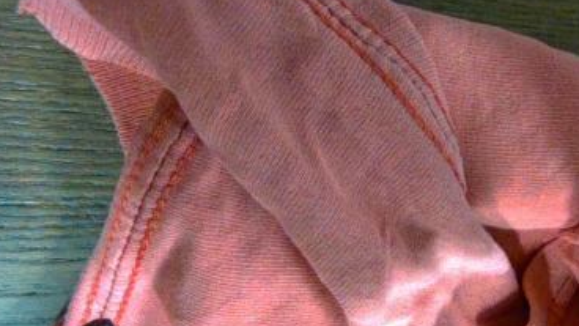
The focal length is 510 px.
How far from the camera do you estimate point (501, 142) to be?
3.91 inches

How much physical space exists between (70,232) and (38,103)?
2.9 centimetres

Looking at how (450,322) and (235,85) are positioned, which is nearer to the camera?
(235,85)

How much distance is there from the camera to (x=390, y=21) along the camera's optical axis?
9.0 cm

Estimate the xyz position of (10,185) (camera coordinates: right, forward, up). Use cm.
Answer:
(-5.9, 12.0, -0.5)

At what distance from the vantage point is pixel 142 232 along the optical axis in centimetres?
9.6

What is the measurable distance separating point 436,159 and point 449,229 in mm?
13

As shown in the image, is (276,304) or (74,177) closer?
(276,304)

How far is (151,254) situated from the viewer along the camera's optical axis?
98 mm

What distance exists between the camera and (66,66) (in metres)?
0.12

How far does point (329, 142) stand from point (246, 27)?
0.02 m

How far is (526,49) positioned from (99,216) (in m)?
0.10

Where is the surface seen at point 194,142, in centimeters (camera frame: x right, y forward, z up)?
(-1.6, 9.2, 0.4)

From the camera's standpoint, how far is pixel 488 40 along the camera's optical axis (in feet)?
0.34

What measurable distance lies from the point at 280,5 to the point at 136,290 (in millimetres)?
58

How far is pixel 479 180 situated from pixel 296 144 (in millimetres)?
40

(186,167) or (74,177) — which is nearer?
(186,167)

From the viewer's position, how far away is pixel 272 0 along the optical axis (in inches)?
3.40

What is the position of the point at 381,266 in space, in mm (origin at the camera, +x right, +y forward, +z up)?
(17, 91, -19)

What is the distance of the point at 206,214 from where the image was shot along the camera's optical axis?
0.10 metres

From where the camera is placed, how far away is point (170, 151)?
93 millimetres
